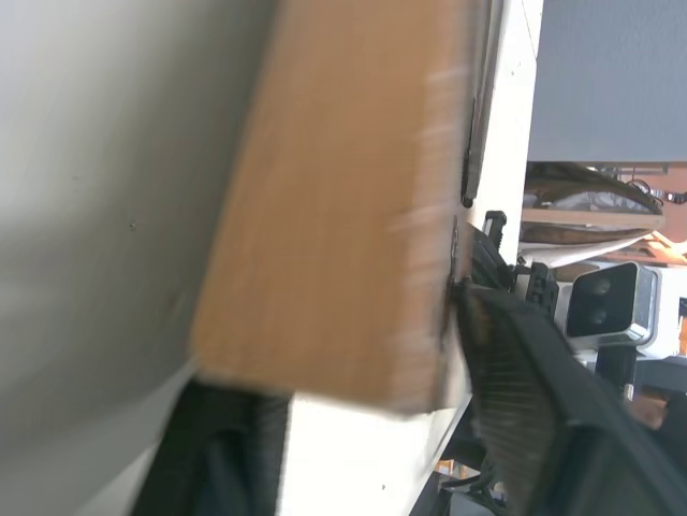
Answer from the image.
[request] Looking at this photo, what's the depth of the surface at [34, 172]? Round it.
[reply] The camera is separated from the surface at [34, 172] by 7 cm.
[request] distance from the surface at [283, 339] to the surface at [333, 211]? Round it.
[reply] Measured in 3D, the distance from the surface at [283, 339] to the surface at [333, 211] is 2 cm.
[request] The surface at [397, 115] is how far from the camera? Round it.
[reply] The surface at [397, 115] is at a depth of 6 cm.
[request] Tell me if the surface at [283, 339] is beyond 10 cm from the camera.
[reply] No.
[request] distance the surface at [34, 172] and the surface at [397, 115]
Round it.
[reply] Between the surface at [34, 172] and the surface at [397, 115], the distance is 6 cm.
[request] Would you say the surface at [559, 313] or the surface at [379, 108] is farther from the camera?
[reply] Of the surface at [559, 313] and the surface at [379, 108], the one with the larger depth is the surface at [559, 313].
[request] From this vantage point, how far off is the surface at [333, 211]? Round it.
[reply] The distance between the camera and the surface at [333, 211] comes out to 6 cm.
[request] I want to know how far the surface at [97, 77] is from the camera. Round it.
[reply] The surface at [97, 77] lies at roughly 7 cm from the camera.
